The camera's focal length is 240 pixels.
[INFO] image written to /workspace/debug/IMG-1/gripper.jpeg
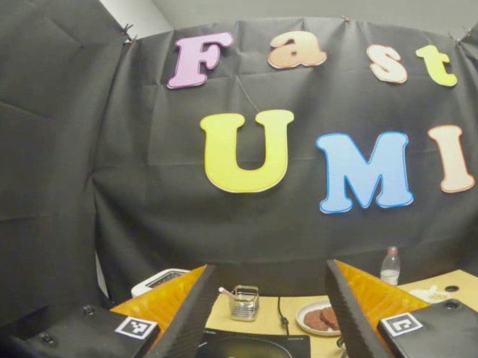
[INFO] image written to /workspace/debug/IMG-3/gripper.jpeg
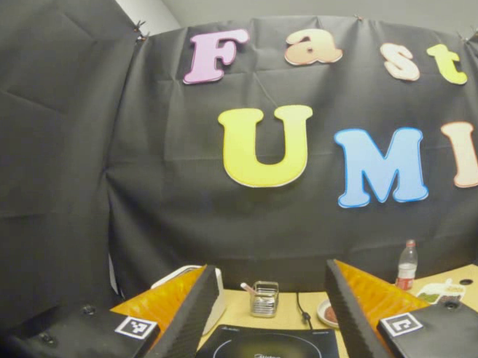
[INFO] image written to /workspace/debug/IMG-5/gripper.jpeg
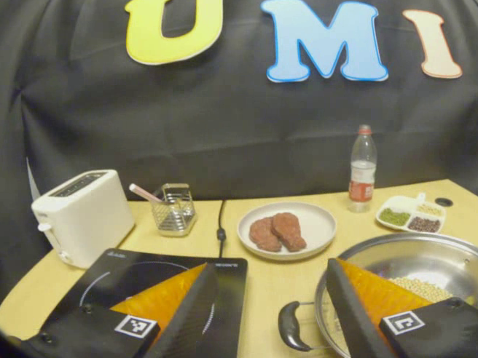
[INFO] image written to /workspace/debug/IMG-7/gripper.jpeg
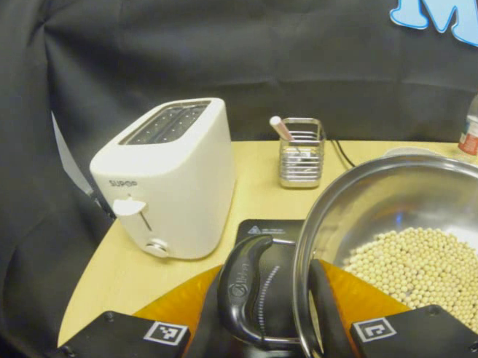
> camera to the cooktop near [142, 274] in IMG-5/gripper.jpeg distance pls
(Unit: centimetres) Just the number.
32.7
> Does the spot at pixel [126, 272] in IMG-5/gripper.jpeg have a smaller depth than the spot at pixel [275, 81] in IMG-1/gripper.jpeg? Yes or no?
yes
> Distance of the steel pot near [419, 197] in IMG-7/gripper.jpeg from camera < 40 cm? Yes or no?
yes
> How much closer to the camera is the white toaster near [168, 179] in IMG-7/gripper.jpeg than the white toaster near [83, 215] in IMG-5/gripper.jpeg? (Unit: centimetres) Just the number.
17.5
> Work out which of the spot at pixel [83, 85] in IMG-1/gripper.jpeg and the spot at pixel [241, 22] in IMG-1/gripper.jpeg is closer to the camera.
spot at pixel [83, 85] in IMG-1/gripper.jpeg
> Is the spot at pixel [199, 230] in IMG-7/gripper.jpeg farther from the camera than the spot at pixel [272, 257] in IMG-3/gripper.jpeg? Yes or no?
no
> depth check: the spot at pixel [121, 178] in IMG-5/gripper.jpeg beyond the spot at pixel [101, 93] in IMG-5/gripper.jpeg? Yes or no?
yes
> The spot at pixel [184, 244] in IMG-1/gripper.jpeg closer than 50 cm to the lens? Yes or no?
no
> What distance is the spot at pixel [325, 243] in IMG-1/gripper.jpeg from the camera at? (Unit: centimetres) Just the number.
75.4
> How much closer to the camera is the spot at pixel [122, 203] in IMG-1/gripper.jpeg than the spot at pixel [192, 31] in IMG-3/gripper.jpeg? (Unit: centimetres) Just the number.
16.6
